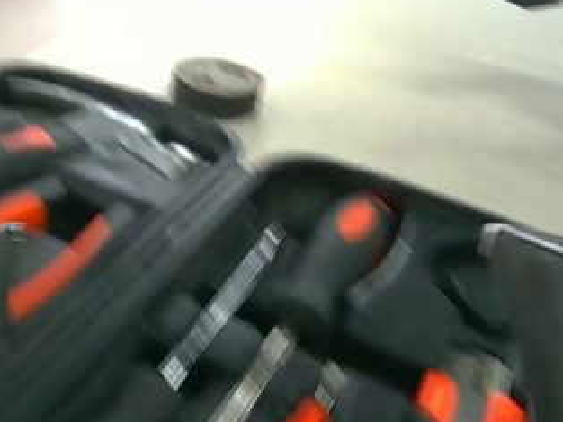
(1) Along the viewing direction, how far away is point (294, 176)?
Solution: about 31.4 centimetres
(2) In this photo, does point (142, 295) lie less than 10 centimetres from the point the shot was taken from? True or false?
Solution: false
(3) What depth does the camera see point (9, 142) at?
Solution: about 28.8 centimetres
(4) Not the pixel distance, the real one: how far is point (114, 295) from point (9, 142)?
Solution: about 10.6 centimetres
